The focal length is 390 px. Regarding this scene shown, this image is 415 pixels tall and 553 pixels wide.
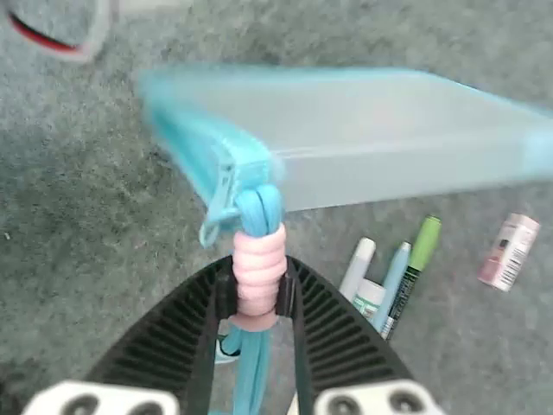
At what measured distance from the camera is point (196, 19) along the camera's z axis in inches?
10.33

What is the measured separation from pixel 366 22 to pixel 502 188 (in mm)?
170

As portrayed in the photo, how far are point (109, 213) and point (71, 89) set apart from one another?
0.267 feet

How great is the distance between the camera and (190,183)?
10.40 inches

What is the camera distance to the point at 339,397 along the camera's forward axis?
0.245 feet

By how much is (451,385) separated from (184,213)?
0.25 m

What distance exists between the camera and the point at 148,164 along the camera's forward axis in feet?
0.85

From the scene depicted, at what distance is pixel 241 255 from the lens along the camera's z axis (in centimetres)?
11.8

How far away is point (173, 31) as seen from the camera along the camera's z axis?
0.26m

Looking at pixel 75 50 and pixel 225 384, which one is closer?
pixel 75 50

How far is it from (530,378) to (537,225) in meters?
0.13

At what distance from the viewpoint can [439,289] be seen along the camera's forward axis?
30.6 cm

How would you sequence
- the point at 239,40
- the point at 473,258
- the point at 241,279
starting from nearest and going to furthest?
the point at 241,279
the point at 239,40
the point at 473,258

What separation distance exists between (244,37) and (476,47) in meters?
0.19

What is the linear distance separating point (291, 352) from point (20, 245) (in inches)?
7.64

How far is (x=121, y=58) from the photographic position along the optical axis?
0.828 ft

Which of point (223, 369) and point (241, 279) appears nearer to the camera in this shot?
point (241, 279)

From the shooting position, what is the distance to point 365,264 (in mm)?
284

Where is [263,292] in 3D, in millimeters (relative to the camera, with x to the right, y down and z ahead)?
(-6, 26, 121)

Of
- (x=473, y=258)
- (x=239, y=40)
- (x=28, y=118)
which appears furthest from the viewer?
(x=473, y=258)

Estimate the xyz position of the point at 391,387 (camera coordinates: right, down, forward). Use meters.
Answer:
(0.021, 0.035, 0.076)

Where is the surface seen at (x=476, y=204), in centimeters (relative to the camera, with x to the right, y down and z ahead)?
(15.2, -0.3, 31.0)

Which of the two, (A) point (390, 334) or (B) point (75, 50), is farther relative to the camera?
(A) point (390, 334)
